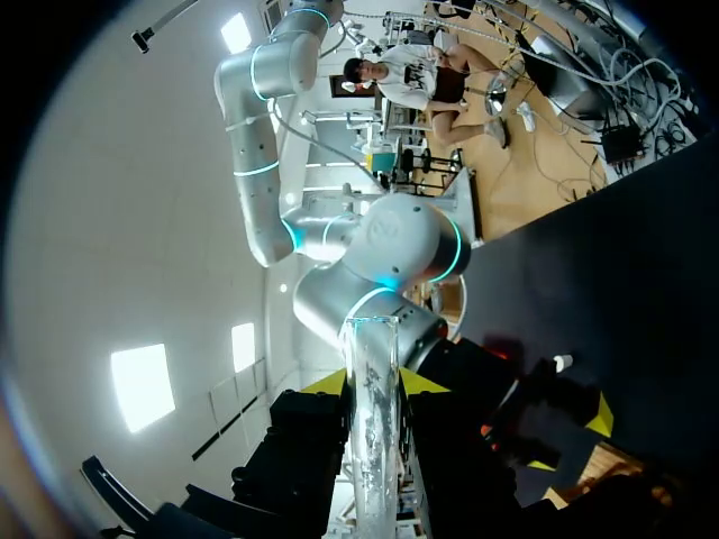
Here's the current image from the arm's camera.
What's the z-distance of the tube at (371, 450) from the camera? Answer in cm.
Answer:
9.5
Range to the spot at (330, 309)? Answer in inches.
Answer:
10.9
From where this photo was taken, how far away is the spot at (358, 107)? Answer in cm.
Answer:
493.4
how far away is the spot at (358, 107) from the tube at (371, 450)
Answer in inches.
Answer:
262.0
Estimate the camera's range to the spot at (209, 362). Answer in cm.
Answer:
198.9
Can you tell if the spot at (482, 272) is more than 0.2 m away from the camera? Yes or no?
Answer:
yes
